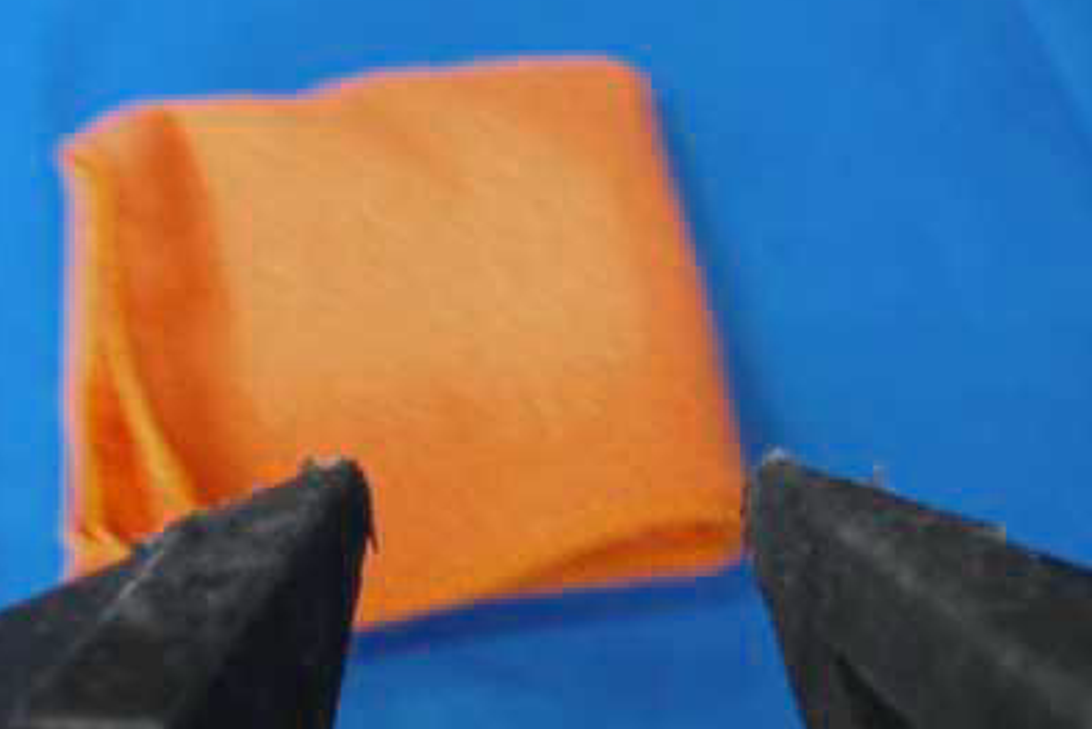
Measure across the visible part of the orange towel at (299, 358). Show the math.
Actual span ≈ 14.1 cm
Edge pixels: (66, 390), (704, 305)
Span in pixels = √((704 − 66)² + (390 − 305)²) = 644 px
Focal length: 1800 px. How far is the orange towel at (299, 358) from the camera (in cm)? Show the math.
Distance from the camera = focal length × actual span ÷ span in pixels = 1800 × 14.1 ÷ 644 = 39.4 cm
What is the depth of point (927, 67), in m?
0.449
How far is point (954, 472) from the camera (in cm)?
38.1
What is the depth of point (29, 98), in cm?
46.2
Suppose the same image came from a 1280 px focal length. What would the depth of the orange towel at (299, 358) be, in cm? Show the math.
Distance from the camera = focal length × actual span ÷ span in pixels = 1280 × 14.1 ÷ 644 = 28.0 cm
